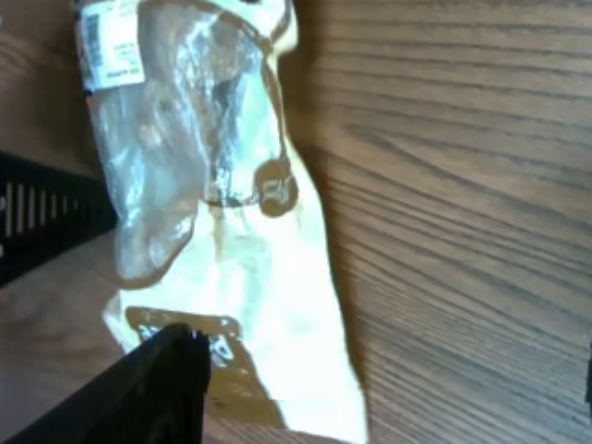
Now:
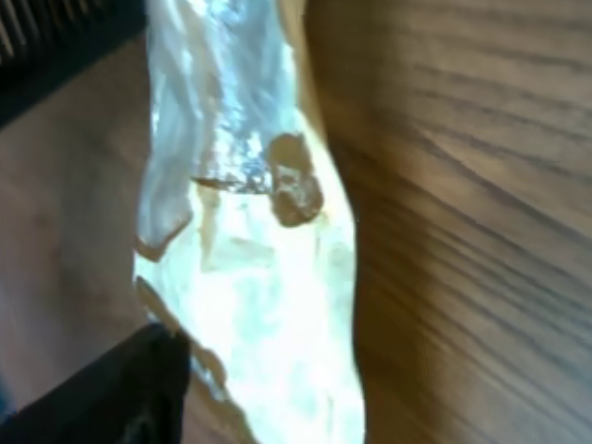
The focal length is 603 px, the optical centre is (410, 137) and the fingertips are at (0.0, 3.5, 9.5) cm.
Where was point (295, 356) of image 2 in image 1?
[292, 309]
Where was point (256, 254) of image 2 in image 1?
[253, 243]
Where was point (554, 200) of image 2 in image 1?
[472, 169]
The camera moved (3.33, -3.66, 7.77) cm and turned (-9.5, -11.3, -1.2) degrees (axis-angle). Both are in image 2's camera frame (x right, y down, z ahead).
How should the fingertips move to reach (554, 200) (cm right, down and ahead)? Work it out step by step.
In image 1: (472, 169)
Lens distortion: small
With the camera's turn undone = (472, 169) rotated by (9.5, 11.3, 1.2) degrees = (598, 70)
Disparity in y = 70 - 200 = -130 px
Pixels from centre = 70 - 137 = -67 px
Depth = (focal length × move down - pixels from centre × move ahead) / disparity = (603 × (-3.66) - (-67) × 7.77) / (-130) = (-2206.98 - (-520.59)) / (-130) = -1686.39 / (-130) = 13.0 cm
Right of the camera = (x - centre x) × depth / focal length = (554 - 410) × 13.0 / 603 = 3.1 cm
Down from the camera = (y - centre y) × depth / focal length = (200 - 137) × 13.0 / 603 = 1.4 cm
From the fingertips = (right, down, depth) - fingertips = (3.1, 1.4, 13.0) - (0.0, 3.5, 9.5) = (3.1, -2.1, 3.5) cm
Between the fingers? no
